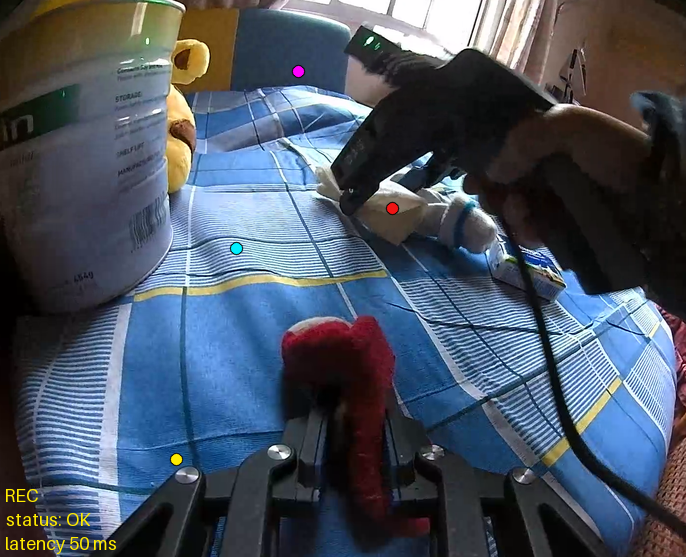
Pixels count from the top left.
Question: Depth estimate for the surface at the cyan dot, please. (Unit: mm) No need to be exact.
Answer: Roughly 193 millimetres

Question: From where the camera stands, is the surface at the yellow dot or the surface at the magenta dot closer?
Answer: The surface at the yellow dot

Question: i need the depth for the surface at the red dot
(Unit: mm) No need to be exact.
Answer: Roughly 234 millimetres

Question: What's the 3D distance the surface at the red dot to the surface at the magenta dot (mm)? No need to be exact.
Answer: Roughly 799 millimetres

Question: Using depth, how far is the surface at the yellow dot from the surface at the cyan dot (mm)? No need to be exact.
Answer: Roughly 140 millimetres

